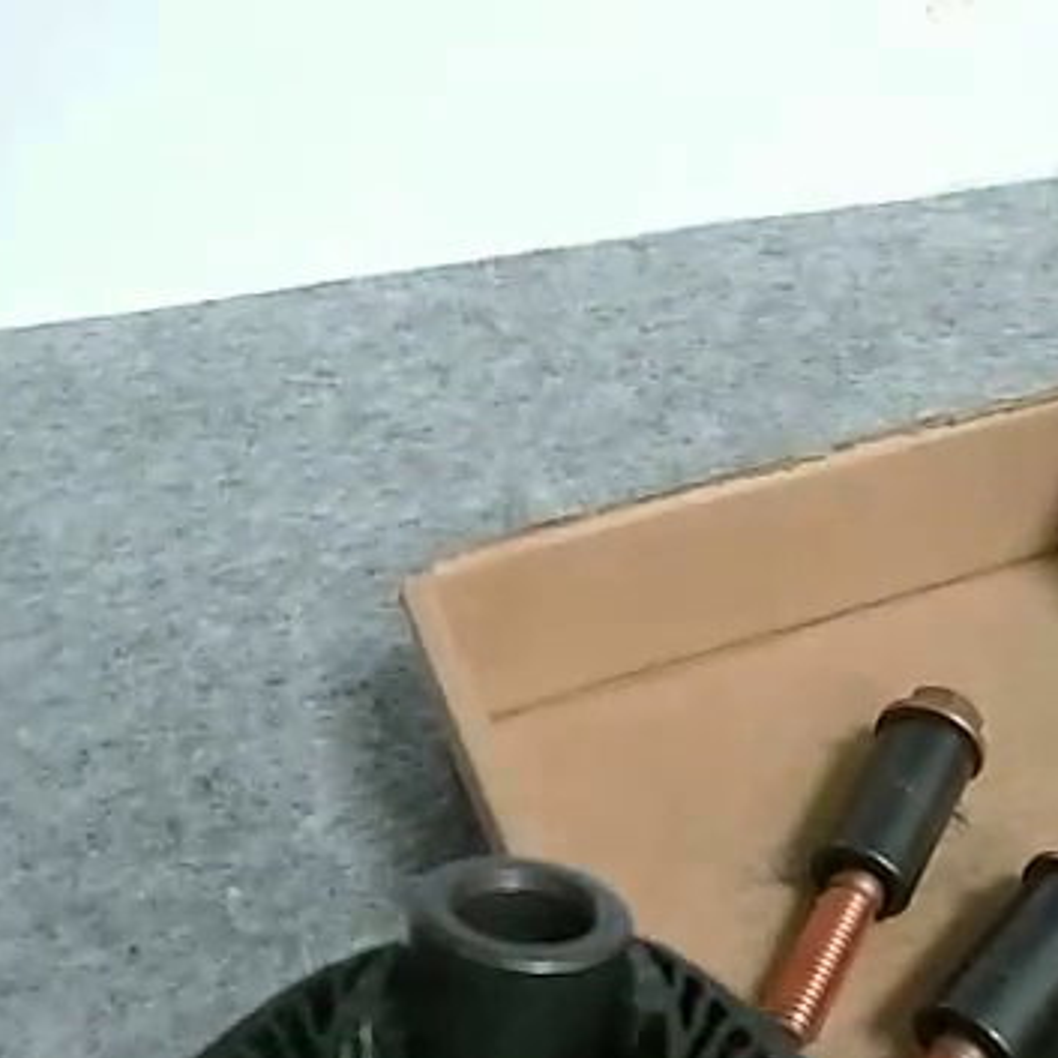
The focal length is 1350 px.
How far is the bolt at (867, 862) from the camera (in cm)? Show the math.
Real size ≈ 1.6 cm
Edges: (825, 842), (917, 887)
Apparent size = √((917 - 825)² + (887 - 842)²) = 102 px
Depth = focal length × real size / apparent size = 1350 × 1.6 / 102 = 21.2 cm
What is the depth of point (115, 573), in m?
0.32
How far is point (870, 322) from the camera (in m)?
0.38
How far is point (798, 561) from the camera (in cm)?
27.4
